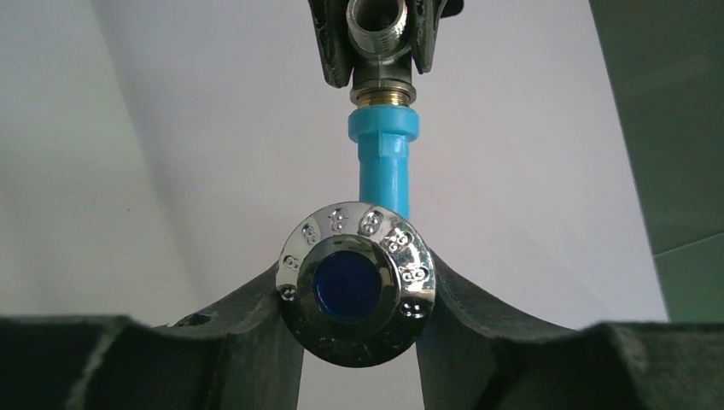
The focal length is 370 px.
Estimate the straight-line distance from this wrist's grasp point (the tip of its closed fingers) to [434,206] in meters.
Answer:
0.596

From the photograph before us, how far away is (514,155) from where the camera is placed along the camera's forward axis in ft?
2.433

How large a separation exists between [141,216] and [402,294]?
63.5 cm

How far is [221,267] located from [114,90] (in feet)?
1.215

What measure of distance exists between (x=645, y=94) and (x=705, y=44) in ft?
0.965

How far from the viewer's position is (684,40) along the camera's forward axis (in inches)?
51.87

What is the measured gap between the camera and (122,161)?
0.597 m

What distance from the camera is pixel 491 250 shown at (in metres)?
0.740

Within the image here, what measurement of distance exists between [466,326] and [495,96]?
749 millimetres

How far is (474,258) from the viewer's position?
737 mm

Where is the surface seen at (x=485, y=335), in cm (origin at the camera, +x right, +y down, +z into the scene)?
(2.0, 2.2, 6.1)

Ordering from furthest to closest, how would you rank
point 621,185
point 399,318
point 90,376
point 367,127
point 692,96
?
point 692,96 → point 621,185 → point 367,127 → point 399,318 → point 90,376

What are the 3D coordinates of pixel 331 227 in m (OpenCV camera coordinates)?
(-0.009, 0.006, 0.101)

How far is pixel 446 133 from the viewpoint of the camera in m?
0.728

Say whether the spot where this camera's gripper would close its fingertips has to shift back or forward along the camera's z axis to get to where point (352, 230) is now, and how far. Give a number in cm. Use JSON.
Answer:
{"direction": "back", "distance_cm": 4.9}

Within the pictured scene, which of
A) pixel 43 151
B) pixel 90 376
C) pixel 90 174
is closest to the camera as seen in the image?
pixel 90 376

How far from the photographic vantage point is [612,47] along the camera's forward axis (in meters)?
1.289

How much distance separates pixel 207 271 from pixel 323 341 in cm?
69.7

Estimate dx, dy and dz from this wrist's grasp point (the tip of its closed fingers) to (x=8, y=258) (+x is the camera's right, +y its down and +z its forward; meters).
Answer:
(-0.337, 0.034, 0.197)

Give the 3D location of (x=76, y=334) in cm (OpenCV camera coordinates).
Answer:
(-2.6, 1.2, 3.3)

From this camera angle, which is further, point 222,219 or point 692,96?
point 692,96

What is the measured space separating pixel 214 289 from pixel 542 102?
29.89 inches

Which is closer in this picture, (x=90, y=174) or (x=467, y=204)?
(x=90, y=174)

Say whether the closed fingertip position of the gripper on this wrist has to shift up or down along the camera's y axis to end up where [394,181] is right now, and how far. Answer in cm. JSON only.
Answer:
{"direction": "up", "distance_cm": 2.6}

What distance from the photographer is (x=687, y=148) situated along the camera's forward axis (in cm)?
132.3

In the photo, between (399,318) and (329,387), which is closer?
(399,318)

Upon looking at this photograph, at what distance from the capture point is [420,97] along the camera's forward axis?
72.0 centimetres
